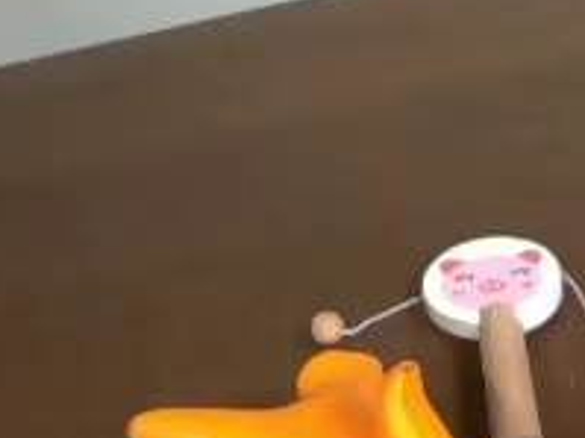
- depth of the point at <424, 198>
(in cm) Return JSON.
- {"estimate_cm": 41.6}
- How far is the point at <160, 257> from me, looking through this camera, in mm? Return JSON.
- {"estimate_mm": 428}
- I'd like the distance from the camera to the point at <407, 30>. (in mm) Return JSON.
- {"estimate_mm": 547}
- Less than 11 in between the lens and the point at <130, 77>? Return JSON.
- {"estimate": false}
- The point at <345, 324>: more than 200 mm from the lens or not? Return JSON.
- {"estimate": true}
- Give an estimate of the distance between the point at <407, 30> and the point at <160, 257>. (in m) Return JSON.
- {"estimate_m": 0.214}
